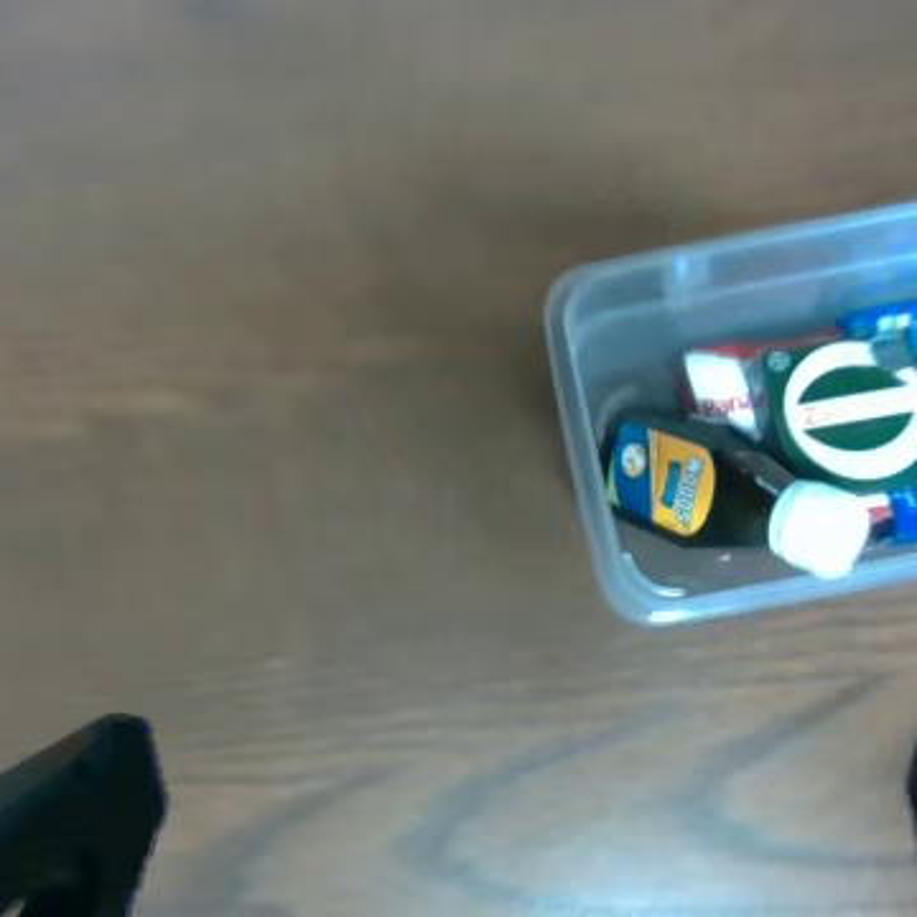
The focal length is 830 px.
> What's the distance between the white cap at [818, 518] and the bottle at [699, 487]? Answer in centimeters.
Roughly 4.8 cm in a straight line.
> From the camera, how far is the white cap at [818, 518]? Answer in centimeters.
Its depth is about 27.9 cm.
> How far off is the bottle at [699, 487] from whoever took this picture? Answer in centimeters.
Roughly 31.2 cm from the viewpoint.
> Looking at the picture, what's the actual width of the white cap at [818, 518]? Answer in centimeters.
My estimate is 3.2 cm.
